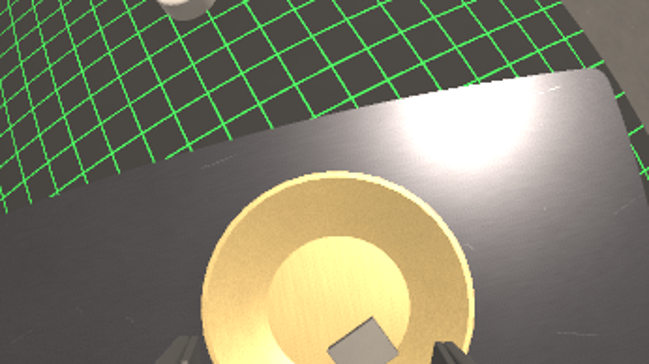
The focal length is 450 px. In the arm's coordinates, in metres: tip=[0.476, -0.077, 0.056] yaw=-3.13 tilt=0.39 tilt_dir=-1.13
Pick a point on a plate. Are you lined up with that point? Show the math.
Plate: at (327, 288)
Where the gripper would land: (338, 320)
Offset right in the image ≈ -0.007 m
Offset up in the image ≈ 0.017 m
Image right, in the arm's axes = (cos(yaw), sin(yaw)) = (cos(-3.13), sin(-3.13)) = (-1.000, -0.012)
Image up, in the arm's axes = (-sin(yaw), cos(yaw)) = (0.012, -1.000)
Move = offset right × image right + offset up × image up = -0.007 × (-1.000, -0.012) + 0.017 × (0.012, -1.000) = (0.007, -0.017) m
Target = tip + move = (0.476, -0.077) + (0.007, -0.017) = (0.483, -0.094) m
Length of the move = √(0.007² + (-0.017)²) = 0.018 m
Lined up (within 0.02 m)? 0.018 < 0.02, so yes
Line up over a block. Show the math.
Block: at (362, 351)
Where the gripper would land: (338, 320)
Offset right in the image ≈ 0.014 m
Offset up in the image ≈ -0.015 m
Image right, in the arm's axes = (cos(yaw), sin(yaw)) = (cos(-3.13), sin(-3.13)) = (-1.000, -0.012)
Image up, in the arm's axes = (-sin(yaw), cos(yaw)) = (0.012, -1.000)
Move = offset right × image right + offset up × image up = 0.014 × (-1.000, -0.012) + (-0.015) × (0.012, -1.000) = (-0.014, 0.015) m
Target = tip + move = (0.476, -0.077) + (-0.014, 0.015) = (0.462, -0.062) m
Length of the move = √((-0.014)² + 0.015²) = 0.021 m
Lined up already (within 0.02 m)? 0.021 ≥ 0.02, so no
